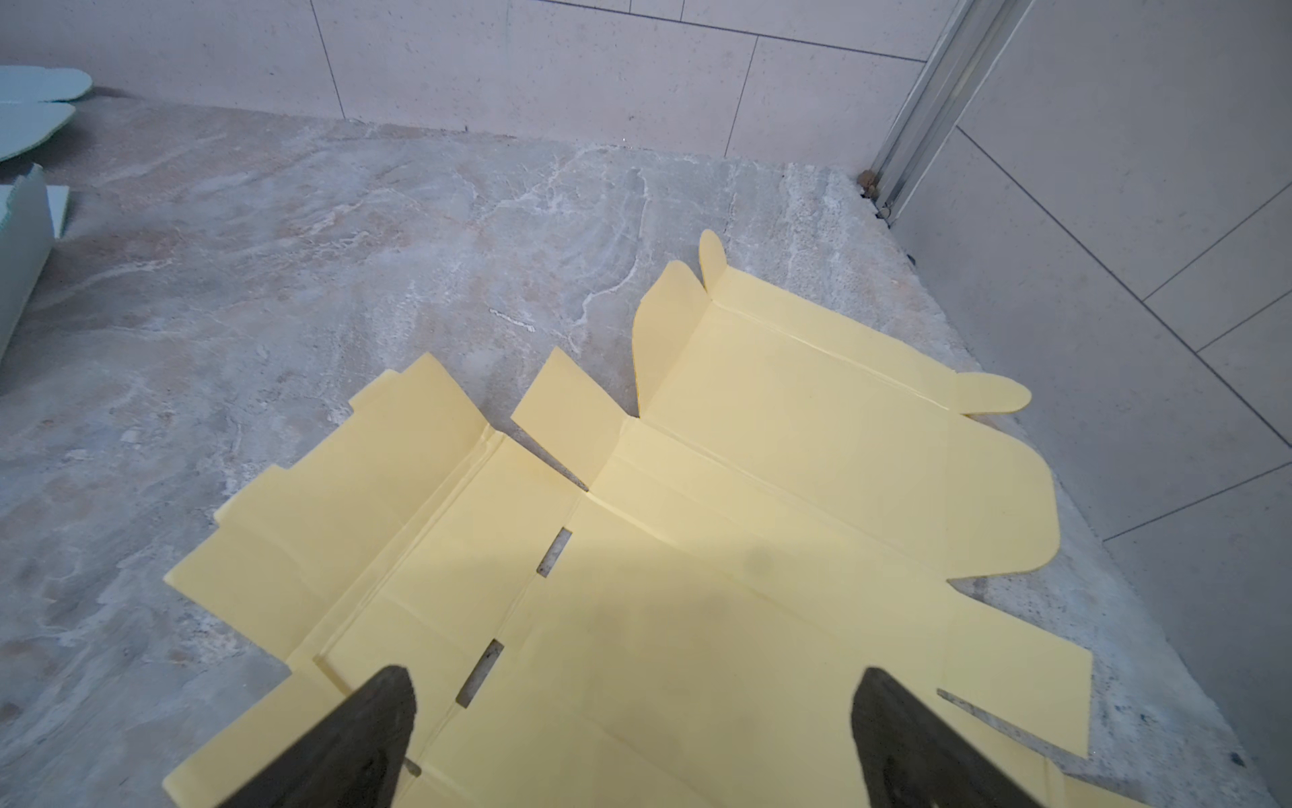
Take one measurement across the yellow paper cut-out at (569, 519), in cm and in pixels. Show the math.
True size ≈ 30.0 cm
Endpoints: (217, 519), (1056, 519)
Size in the image = 1056 - 217 = 839 px
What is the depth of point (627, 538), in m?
0.18
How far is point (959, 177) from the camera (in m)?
0.37
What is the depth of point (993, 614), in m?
0.17
